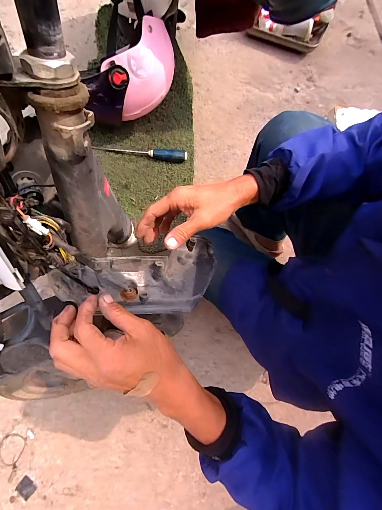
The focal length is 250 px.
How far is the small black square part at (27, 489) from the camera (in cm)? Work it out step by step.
Edge pixels: (32, 479), (19, 494)
Real span ≈ 5.7 cm
Apparent span = √((32 − 19)² + (494 − 479)²) = 20 px
Distance from the camera = focal length × real span / apparent span = 250 × 5.7 / 20 = 71.2 cm
